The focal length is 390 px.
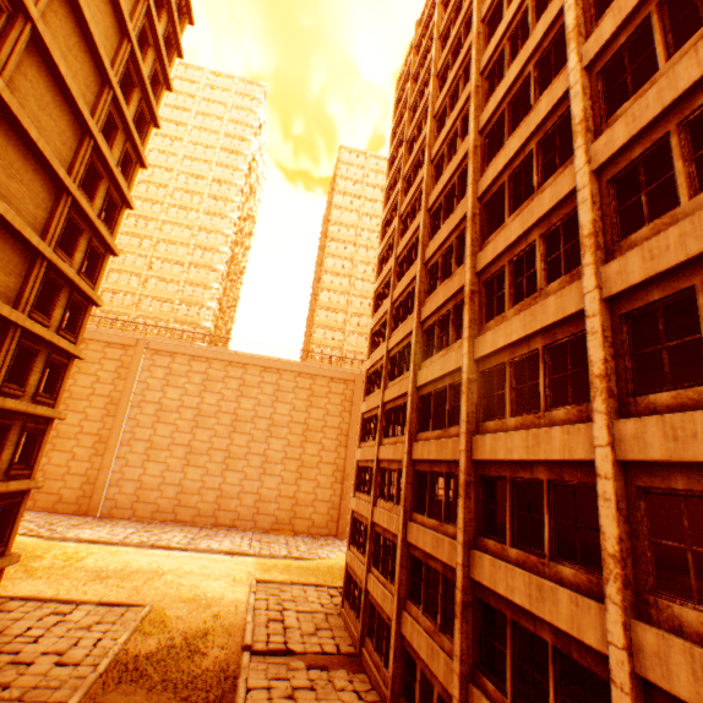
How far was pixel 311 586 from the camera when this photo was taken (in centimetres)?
2768

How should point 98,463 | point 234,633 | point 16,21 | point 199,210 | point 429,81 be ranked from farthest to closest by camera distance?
point 199,210 → point 98,463 → point 429,81 → point 234,633 → point 16,21

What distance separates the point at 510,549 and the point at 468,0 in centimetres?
2352

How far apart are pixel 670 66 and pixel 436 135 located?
15.1 m

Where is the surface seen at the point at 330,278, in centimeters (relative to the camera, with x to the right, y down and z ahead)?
(-337, -1144, 6095)

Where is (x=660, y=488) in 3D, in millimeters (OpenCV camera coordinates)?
(4720, 2078, 6051)

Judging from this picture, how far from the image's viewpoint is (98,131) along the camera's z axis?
57.0ft

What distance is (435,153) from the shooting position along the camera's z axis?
19.8m

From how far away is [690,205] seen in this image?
6271 mm

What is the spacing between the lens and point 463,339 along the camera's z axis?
503 inches

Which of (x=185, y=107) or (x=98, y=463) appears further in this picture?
(x=185, y=107)

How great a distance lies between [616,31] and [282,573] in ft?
109

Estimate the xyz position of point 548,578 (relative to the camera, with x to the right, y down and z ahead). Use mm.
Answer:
(3948, 4558, 7983)

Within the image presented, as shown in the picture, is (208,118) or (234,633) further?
(208,118)

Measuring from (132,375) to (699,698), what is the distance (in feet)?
154

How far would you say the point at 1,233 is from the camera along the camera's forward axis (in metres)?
13.4

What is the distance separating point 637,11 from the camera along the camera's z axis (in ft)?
26.3

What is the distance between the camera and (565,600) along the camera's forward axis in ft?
24.0

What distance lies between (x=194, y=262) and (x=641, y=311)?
58573 millimetres

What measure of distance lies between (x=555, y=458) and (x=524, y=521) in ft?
33.3

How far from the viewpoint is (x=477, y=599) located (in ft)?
33.9

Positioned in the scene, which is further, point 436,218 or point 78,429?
point 78,429

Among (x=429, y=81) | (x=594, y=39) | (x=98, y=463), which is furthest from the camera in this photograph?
(x=98, y=463)
